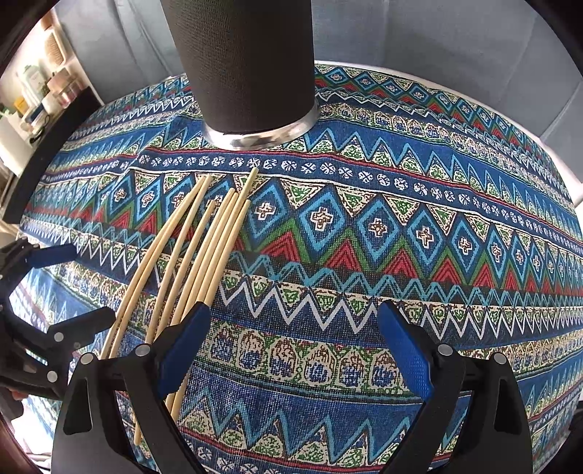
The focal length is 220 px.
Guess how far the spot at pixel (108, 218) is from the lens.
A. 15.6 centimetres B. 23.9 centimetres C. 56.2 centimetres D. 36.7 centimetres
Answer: A
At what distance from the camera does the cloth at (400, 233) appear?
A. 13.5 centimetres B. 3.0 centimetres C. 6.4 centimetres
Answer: A
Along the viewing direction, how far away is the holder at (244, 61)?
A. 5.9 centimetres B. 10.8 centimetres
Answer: B
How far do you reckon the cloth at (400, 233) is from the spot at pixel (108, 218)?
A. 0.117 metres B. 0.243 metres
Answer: B
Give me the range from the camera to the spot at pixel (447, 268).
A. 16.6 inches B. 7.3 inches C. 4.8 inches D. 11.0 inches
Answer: C
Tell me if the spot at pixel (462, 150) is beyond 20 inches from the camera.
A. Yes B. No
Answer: B
